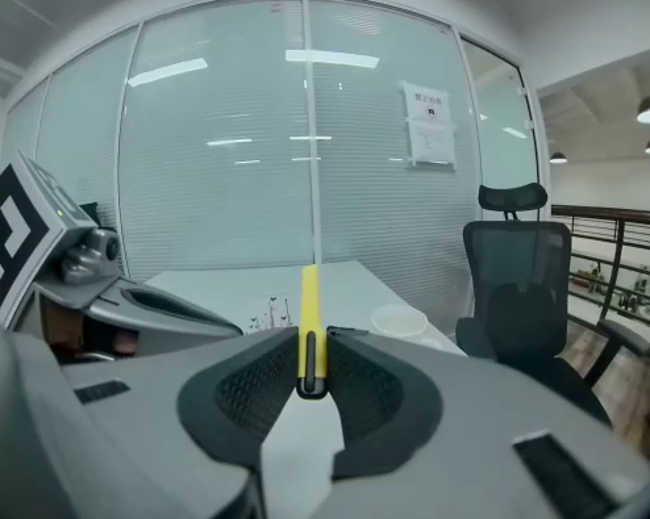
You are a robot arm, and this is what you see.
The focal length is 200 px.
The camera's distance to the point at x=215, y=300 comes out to 24.9 inches.
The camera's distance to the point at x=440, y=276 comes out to 48.4 inches.
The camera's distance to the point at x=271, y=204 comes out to 36.3 inches.
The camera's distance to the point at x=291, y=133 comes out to 33.3 inches.
